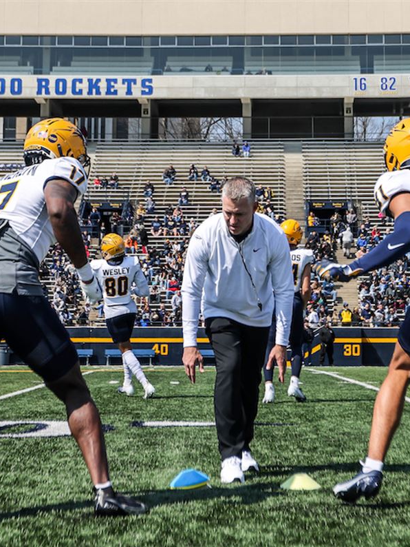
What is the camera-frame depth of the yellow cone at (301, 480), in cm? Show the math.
Opposite edges: (280, 485), (321, 485)
Physical span parallel to the image plane ≈ 21.8 cm
Span in the image = 321 - 280 = 41 px
Focal length ≈ 750 px
Depth = focal length · physical span / span in the image = 750 · 21.8 / 41 = 398.8 cm
